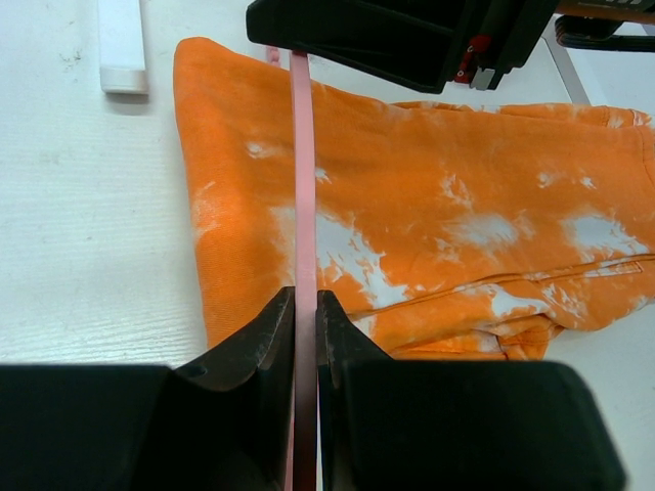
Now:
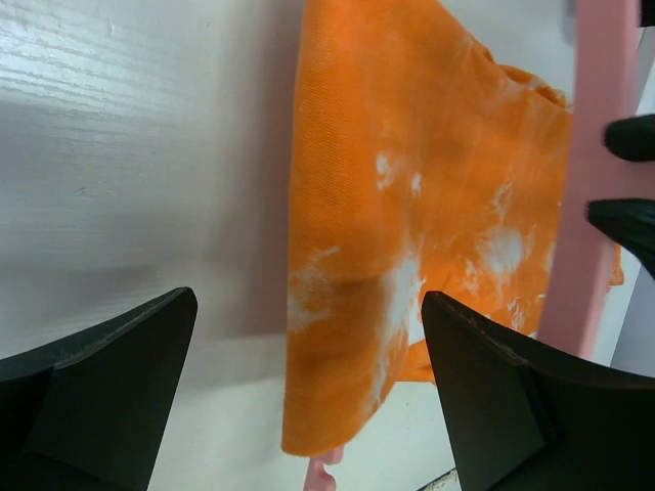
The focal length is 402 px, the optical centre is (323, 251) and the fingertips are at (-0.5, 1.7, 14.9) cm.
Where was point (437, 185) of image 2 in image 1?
[356, 181]
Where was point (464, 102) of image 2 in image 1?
[349, 123]
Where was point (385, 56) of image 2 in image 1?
[238, 95]
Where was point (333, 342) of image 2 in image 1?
[224, 243]
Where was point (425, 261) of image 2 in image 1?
[375, 238]
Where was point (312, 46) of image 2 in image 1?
[176, 95]
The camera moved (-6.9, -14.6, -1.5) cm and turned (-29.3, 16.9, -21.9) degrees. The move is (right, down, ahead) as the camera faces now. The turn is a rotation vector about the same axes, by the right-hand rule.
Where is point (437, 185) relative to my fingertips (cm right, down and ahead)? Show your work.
In image 1: (356, 181)
Lens distortion: small
Corrected for the turn = (356, 181) rotated by (29.3, -16.9, 21.9) degrees = (307, -75)
Disparity in y = -75 - 185 = -260 px
Pixels from centre = -75 - 251 = -326 px
Depth = (focal length * move down - pixels from centre * move ahead) / disparity = (402 * (-14.6) - (-326) * (-1.5)) / (-260) = (-5869.2 - 489) / (-260) = -6358.2 / (-260) = 24.5 cm
Right of the camera = (x - centre x) * depth / focal length = (437 - 323) * 24.5 / 402 = 6.9 cm
Down from the camera = (y - centre y) * depth / focal length = (185 - 251) * 24.5 / 402 = -4.0 cm
Offset = (right, down, depth) - fingertips = (6.9, -4.0, 24.5) - (-0.5, 1.7, 14.9) = (7.4, -5.7, 9.6) cm
Between the fingers? no
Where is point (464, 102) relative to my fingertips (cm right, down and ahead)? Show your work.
In image 1: (349, 123)
Lens distortion: small
Corrected for the turn = (349, 123) rotated by (29.3, -16.9, 21.9) degrees = (331, -172)
Disparity in y = -172 - 102 = -274 px
Pixels from centre = -172 - 251 = -423 px
Depth = (focal length * move down - pixels from centre * move ahead) / disparity = (402 * (-14.6) - (-423) * (-1.5)) / (-274) = (-5869.2 - 634.5) / (-274) = -6503.7 / (-274) = 23.7 cm
Right of the camera = (x - centre x) * depth / focal length = (464 - 323) * 23.7 / 402 = 8.3 cm
Down from the camera = (y - centre y) * depth / focal length = (102 - 251) * 23.7 / 402 = -8.8 cm
Offset = (right, down, depth) - fingertips = (8.3, -8.8, 23.7) - (-0.5, 1.7, 14.9) = (8.8, -10.5, 8.8) cm
Between the fingers? no
